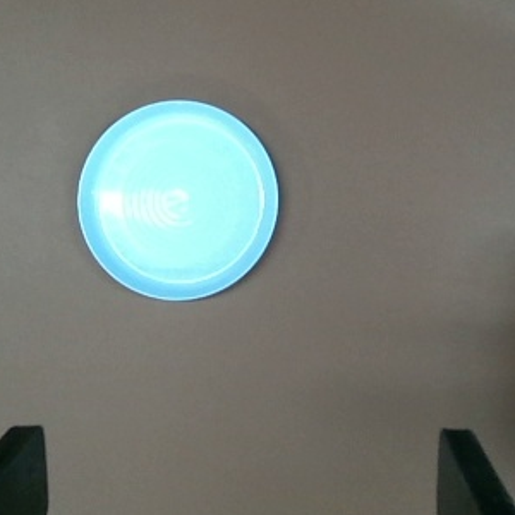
<question>The light blue plate — how wide is it in reality?</question>
<answer>Around 184 millimeters.</answer>
<question>how far away is the light blue plate from the camera in this shot</question>
<answer>Around 629 millimeters.</answer>
